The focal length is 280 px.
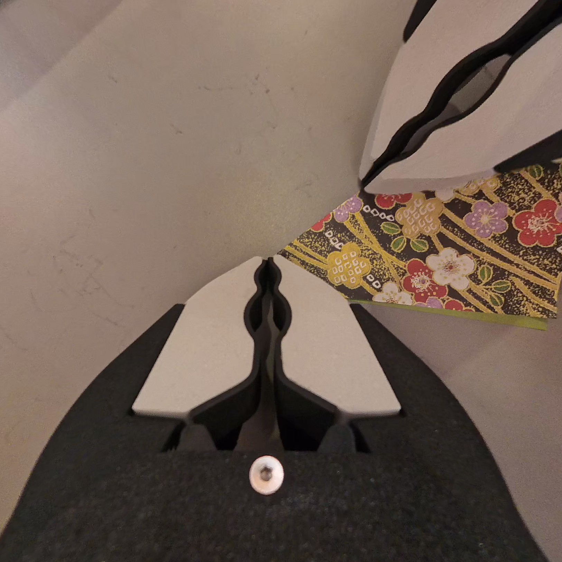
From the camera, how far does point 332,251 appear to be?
5.81 inches

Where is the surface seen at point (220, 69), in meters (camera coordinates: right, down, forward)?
(-0.037, -0.127, 0.166)

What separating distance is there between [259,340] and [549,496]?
145mm

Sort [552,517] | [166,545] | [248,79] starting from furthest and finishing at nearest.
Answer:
[248,79] → [552,517] → [166,545]

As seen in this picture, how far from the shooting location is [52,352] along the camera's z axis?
14.1 cm

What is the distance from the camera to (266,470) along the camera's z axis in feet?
0.169

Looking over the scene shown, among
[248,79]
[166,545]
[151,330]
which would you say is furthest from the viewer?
[248,79]

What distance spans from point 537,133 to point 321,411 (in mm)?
108

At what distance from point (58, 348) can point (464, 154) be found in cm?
20.5

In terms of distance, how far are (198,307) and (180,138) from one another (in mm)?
117

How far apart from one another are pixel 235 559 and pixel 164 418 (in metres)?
0.030

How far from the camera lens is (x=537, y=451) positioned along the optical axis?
0.130 m

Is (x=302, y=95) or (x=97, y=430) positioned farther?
(x=302, y=95)

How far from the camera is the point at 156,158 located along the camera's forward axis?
15.8cm

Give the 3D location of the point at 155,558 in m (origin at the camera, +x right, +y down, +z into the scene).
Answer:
(-0.018, 0.040, 0.039)

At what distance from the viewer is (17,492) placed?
130 mm

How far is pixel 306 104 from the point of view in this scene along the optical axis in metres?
0.161

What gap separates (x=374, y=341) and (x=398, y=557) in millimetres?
48

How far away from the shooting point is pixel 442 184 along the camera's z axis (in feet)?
0.391

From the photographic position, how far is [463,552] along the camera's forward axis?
1.64 inches

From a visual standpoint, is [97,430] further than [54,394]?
No

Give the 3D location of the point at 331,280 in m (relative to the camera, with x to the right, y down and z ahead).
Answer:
(0.026, 0.000, 0.144)

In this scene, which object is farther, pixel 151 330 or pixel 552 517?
pixel 552 517
